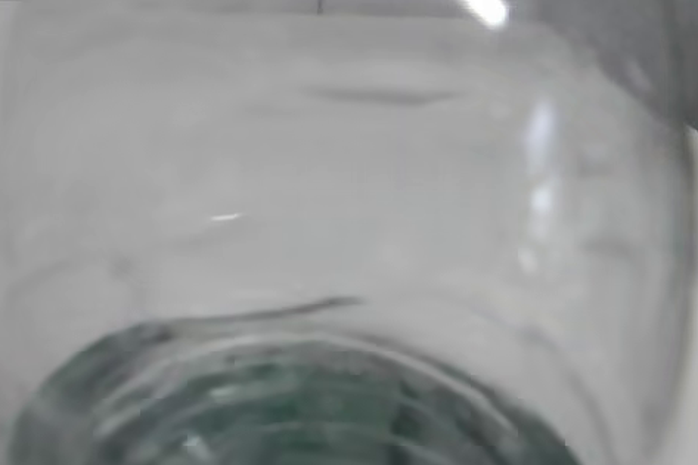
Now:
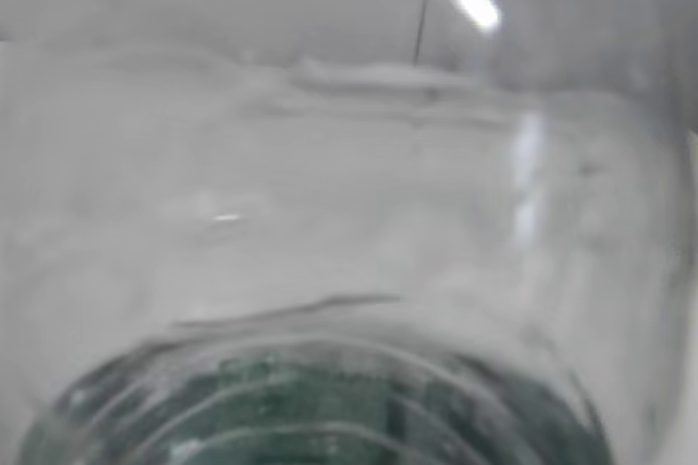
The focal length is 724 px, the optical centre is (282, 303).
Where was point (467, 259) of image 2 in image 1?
[373, 191]
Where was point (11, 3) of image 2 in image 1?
out of view
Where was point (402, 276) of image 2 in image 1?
[307, 214]
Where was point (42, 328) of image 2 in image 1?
out of view
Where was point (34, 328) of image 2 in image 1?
out of view
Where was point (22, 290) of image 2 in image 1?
out of view
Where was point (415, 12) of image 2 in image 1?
out of view
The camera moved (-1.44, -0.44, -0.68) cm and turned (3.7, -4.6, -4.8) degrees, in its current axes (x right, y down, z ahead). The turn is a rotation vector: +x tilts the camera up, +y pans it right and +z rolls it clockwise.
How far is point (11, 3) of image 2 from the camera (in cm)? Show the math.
Match in image 1: out of view, so can't triangulate
Depth ≈ 63.4 cm
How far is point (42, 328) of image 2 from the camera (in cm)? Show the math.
Match in image 1: out of view, so can't triangulate
Depth ≈ 27.7 cm
